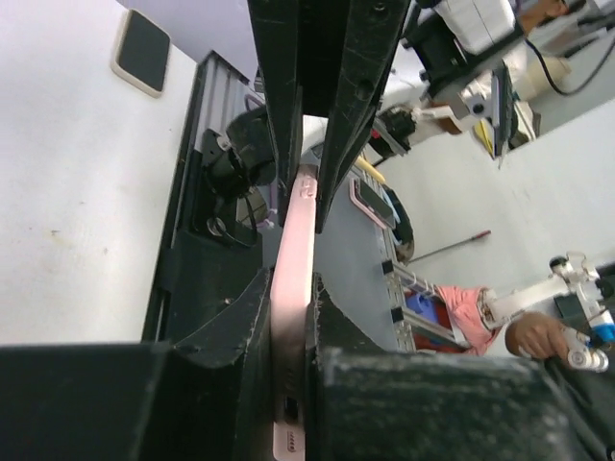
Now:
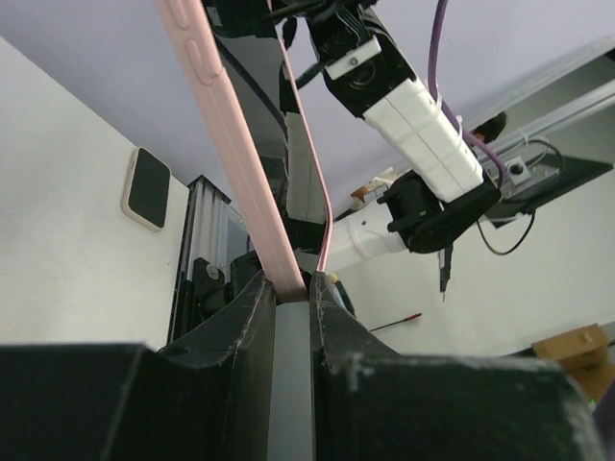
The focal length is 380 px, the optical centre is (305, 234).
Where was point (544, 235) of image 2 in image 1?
out of view
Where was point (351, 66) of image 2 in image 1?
out of view
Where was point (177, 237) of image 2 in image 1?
[181, 107]
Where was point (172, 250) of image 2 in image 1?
[175, 118]
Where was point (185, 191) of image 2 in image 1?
[191, 63]
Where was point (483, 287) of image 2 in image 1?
[564, 197]
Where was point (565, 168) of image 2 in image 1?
out of view
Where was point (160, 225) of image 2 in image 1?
[159, 88]
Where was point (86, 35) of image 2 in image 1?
out of view
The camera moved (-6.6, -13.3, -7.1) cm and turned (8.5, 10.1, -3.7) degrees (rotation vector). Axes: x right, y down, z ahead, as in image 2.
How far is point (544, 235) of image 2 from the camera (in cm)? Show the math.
In image 1: out of view, so can't triangulate
Estimated depth ≈ 229.8 cm
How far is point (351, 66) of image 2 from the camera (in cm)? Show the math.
In image 1: out of view, so can't triangulate
Estimated depth ≈ 26.5 cm
